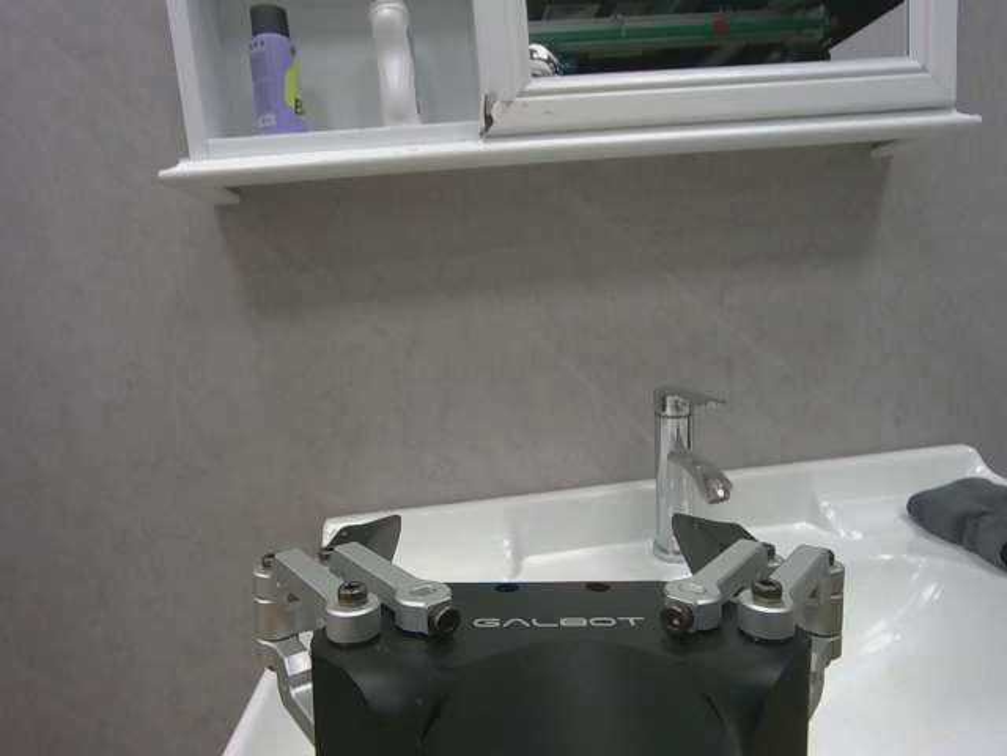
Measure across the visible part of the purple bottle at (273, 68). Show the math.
True span ≈ 4.2 cm
Endpoints: (253, 71), (298, 66)
Span in the image = √((298 - 253)² + (71 - 66)²) = 45 px
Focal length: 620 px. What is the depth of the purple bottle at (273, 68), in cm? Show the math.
Distance = focal length × true span / span in the image = 620 × 4.2 / 45 = 57.9 cm
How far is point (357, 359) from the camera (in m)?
0.70
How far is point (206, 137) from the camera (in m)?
0.57
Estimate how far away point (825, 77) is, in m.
0.60
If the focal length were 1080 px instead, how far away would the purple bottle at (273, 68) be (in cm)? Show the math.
Distance = focal length × true span / span in the image = 1080 × 4.2 / 45 = 100.8 cm
